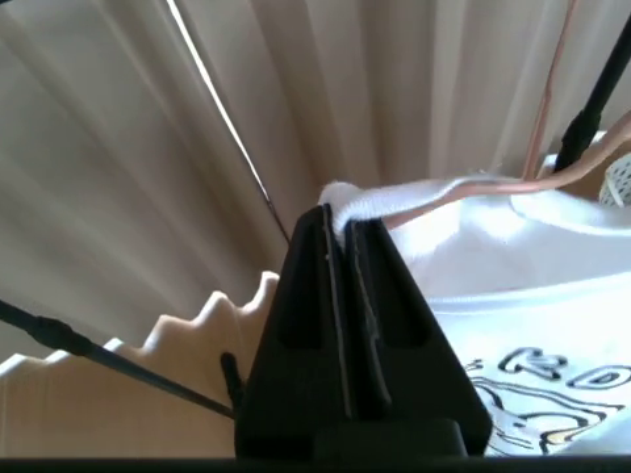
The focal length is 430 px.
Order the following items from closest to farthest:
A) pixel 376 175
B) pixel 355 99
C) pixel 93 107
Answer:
pixel 93 107 → pixel 355 99 → pixel 376 175

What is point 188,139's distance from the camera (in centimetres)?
76.8

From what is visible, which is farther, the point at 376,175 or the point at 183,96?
the point at 376,175

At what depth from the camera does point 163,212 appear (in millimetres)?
893

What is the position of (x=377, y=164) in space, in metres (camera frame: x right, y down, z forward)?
(0.147, -0.170, 1.017)

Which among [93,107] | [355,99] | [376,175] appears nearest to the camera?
[93,107]

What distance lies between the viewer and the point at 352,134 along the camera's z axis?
902 mm

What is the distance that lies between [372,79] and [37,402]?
1.342 metres

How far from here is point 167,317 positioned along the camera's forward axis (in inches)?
49.99

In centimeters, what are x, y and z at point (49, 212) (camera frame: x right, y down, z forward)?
(-49.3, -4.5, 77.3)

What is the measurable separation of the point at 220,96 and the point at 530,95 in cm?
70.8

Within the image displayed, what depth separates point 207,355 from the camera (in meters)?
1.309

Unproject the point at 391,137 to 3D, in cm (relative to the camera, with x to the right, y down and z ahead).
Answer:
(16.6, -22.0, 94.9)

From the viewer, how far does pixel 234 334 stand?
52.33 inches

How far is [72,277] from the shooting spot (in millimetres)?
955

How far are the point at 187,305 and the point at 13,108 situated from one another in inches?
29.87

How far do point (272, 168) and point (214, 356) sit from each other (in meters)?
0.684

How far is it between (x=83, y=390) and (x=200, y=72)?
42.66 inches

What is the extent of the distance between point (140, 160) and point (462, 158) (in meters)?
0.776

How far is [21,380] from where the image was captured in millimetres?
1331

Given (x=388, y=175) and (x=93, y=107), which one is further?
(x=388, y=175)

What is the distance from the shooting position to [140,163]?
768 mm

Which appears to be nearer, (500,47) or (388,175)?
(500,47)
